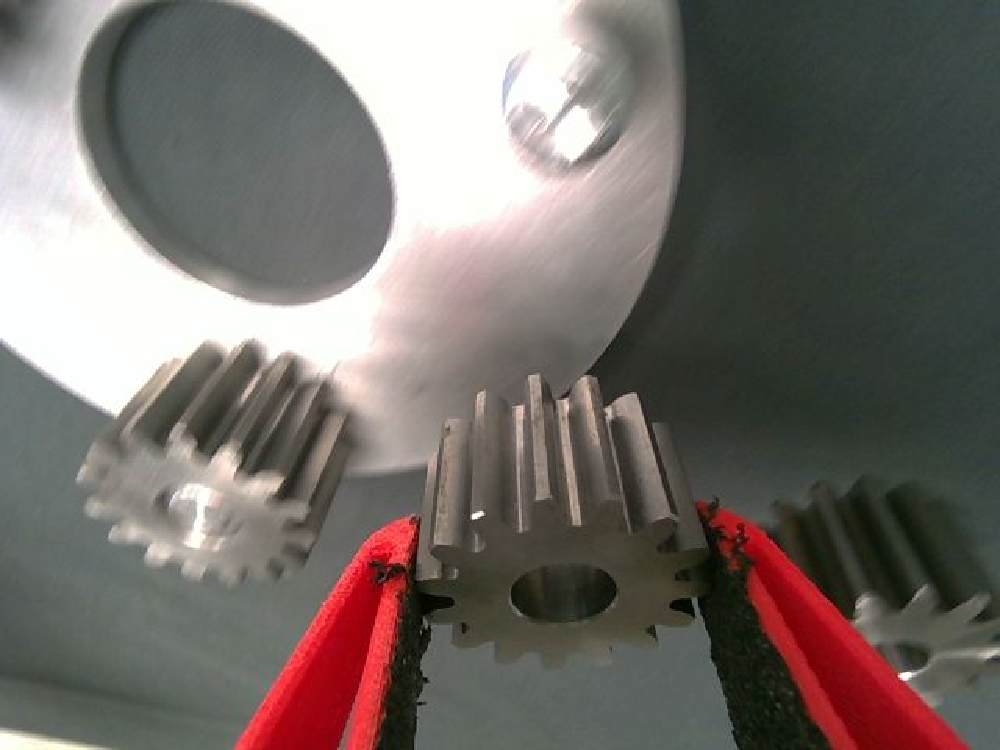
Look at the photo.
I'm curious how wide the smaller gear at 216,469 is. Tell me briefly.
It measures about 4.0 cm.
